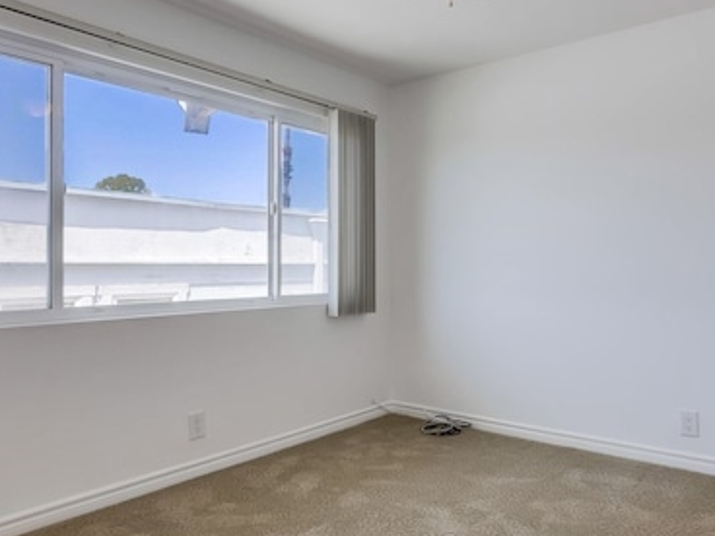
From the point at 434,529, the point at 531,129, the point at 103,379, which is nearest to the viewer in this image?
the point at 434,529

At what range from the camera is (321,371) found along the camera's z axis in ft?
12.3

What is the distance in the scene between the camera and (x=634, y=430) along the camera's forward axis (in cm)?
301

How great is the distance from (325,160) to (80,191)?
1.56 metres

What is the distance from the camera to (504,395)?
3580 mm

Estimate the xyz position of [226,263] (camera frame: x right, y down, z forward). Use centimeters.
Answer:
(-71, -3, 337)

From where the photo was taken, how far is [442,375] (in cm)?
392

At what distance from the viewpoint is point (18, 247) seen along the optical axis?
8.58 feet

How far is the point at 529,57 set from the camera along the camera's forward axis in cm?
343

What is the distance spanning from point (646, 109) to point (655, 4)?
527 millimetres

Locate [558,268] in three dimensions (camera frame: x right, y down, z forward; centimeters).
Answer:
(123, 1, 332)

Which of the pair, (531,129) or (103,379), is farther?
(531,129)

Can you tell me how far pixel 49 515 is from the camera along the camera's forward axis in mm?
2605

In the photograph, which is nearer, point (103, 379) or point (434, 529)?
point (434, 529)

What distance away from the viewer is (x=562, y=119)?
3.29 m

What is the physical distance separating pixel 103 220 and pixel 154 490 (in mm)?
1313

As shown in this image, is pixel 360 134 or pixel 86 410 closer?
pixel 86 410

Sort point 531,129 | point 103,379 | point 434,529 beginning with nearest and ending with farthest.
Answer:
point 434,529 < point 103,379 < point 531,129

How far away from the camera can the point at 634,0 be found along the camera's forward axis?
267cm

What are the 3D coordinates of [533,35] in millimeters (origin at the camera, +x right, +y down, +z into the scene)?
(1019, -1330, 3163)

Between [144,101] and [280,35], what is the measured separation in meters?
0.87

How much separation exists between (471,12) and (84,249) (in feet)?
7.22

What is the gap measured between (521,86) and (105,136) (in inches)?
91.7
